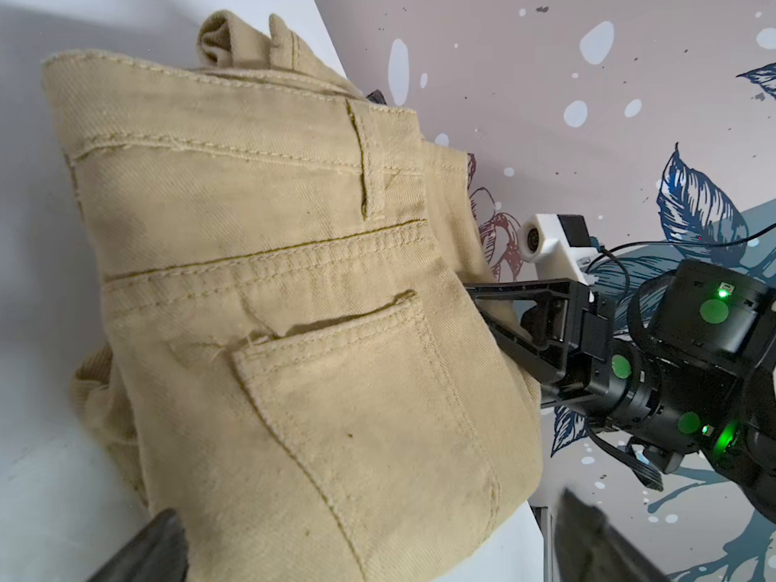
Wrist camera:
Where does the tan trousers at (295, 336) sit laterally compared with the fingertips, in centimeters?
Left by 2.8 cm

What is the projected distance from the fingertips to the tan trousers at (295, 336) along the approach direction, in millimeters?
64 mm

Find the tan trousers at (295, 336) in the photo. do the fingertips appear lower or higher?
Lower

